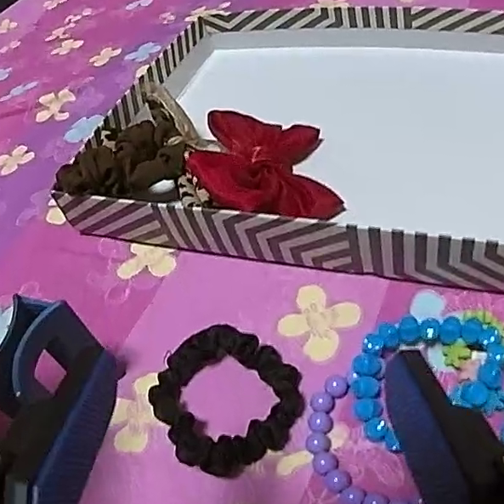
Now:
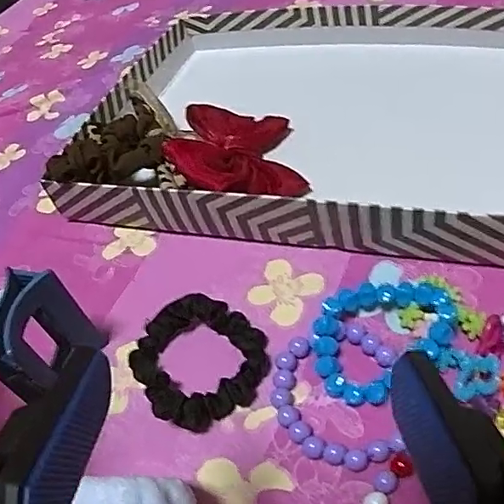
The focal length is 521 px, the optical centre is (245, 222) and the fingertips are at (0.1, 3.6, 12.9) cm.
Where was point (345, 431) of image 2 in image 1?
[385, 479]
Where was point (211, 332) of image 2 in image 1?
[239, 366]
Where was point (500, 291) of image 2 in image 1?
out of view
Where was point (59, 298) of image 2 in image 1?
[71, 328]
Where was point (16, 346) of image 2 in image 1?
[25, 385]
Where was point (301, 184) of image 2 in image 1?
[334, 203]
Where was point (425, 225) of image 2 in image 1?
[474, 255]
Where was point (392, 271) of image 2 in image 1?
[434, 302]
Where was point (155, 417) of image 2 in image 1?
[180, 462]
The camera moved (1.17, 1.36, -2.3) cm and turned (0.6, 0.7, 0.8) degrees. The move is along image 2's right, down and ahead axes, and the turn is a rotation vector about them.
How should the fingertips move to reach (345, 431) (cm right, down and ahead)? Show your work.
Same point in image 1: (385, 479)
Lens distortion: too large to triangulate
Depth by eye ≈ 20.1 cm
Right of the camera ≈ 4.2 cm
Down from the camera ≈ 8.7 cm
From the fingertips = (right, down, depth) - fingertips = (4.2, 8.7, 20.1) - (0.1, 3.6, 12.9) = (4.1, 5.1, 7.2) cm
Between the fingers? no
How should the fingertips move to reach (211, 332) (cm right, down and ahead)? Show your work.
Same point in image 1: (239, 366)
Lens distortion: small
With the camera's turn undone = (239, 366) rotated by (-0.6, -0.7, -0.8) degrees = (235, 372)
Disparity in y = 372 - 332 = 40 px
Pixels from centre = 372 - 222 = 150 px
Depth = (focal length * move down - pixels from centre * move ahead) / disparity = (521 * 1.36 - 150 * (-2.3)) / 40 = (708.56 - (-345)) / 40 = 1053.56 / 40 = 26.3 cm
Right of the camera = (x - centre x) * depth / focal length = (211 - 245) * 26.3 / 521 = -1.7 cm
Down from the camera = (y - centre y) * depth / focal length = (332 - 222) * 26.3 / 521 = 5.6 cm
From the fingertips = (right, down, depth) - fingertips = (-1.7, 5.6, 26.3) - (0.1, 3.6, 12.9) = (-1.8, 2.0, 13.4) cm
Between the fingers? no
